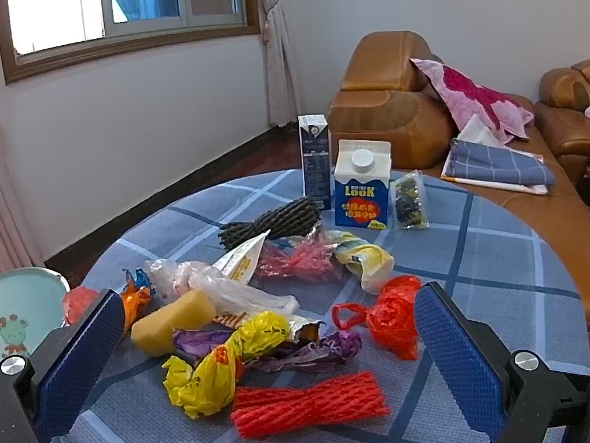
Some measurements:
<question>Does a tool sliding straight from the purple wrapper at pixel (333, 351) to the yellow wrapper at pixel (204, 390) move toward the image's right edge?</question>
<answer>no</answer>
<question>After a horizontal mirror of the image, is the yellow wrapper at pixel (204, 390) found to the right or left of the purple wrapper at pixel (333, 351)?</question>
<answer>right</answer>
<question>Were the photo reflected across its horizontal midline, where would the red plastic bag at pixel (391, 316) end up, right or left?</question>
<answer>right</answer>
<question>To approach the red plastic bag at pixel (391, 316), should a gripper at the image's centre head right or left in the picture?</question>
<answer>right</answer>
